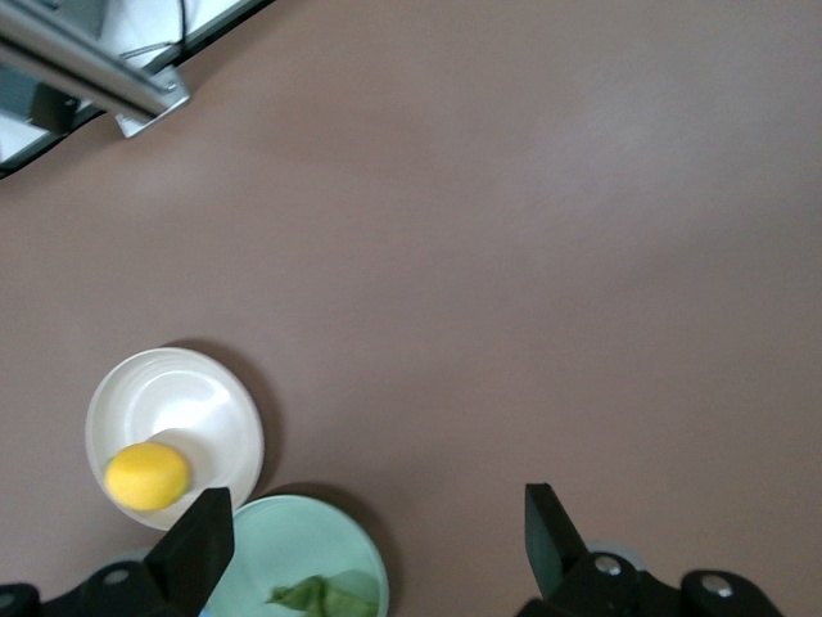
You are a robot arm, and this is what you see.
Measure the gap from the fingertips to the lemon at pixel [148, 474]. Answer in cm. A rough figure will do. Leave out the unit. 41
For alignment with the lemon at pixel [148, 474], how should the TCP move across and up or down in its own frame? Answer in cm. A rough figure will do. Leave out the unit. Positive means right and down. [-24, 13]
